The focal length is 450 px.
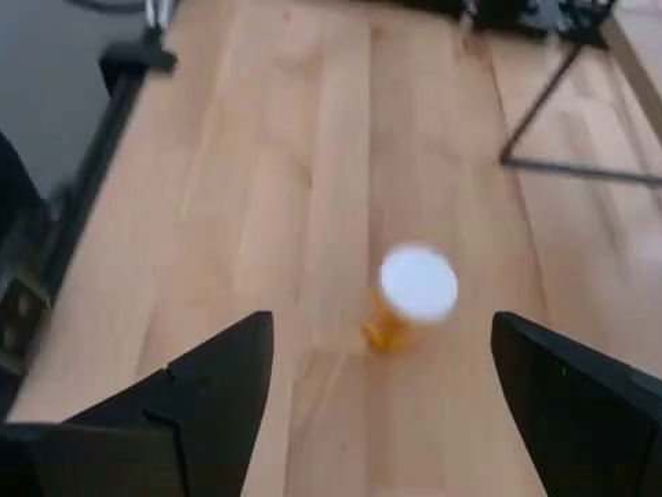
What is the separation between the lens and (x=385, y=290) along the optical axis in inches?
9.41

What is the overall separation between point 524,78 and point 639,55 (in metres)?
0.237

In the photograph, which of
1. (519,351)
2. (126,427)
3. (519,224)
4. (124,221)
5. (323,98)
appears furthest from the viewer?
(323,98)

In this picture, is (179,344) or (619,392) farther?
(179,344)

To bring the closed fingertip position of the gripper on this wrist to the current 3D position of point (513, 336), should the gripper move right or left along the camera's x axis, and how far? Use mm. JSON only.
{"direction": "right", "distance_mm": 25}

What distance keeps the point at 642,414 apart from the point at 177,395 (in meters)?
0.065

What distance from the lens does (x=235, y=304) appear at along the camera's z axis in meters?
0.291

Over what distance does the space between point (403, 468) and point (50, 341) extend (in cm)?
21.7

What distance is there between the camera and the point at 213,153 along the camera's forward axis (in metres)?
0.353

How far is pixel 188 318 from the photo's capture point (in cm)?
28.2

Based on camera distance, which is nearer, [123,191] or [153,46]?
[123,191]

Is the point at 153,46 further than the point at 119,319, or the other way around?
the point at 153,46

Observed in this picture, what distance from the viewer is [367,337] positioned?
29.0 centimetres

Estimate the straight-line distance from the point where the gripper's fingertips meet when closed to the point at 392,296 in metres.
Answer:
0.130

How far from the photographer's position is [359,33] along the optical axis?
1.527 feet

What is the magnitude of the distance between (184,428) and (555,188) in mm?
407

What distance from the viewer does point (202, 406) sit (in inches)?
2.54

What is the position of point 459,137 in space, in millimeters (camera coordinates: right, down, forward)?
(119, -102, 407)

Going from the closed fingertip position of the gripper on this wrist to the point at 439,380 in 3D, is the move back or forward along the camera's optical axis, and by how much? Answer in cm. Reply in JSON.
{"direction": "forward", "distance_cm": 17.6}

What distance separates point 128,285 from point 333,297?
0.431ft

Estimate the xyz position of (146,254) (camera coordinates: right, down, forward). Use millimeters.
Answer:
(-122, 4, 300)

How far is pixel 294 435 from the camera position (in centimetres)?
25.6

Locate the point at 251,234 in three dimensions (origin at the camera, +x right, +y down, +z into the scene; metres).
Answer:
(-0.056, -0.010, 0.320)

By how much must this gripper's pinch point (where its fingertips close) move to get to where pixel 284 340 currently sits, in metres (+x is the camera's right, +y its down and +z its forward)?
(-0.043, 0.039, 0.175)

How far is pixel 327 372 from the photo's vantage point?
27.7 cm

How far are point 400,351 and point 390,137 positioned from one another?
0.194m

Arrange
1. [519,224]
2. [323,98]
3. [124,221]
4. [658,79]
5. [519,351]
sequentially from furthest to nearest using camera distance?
[323,98], [519,224], [124,221], [658,79], [519,351]
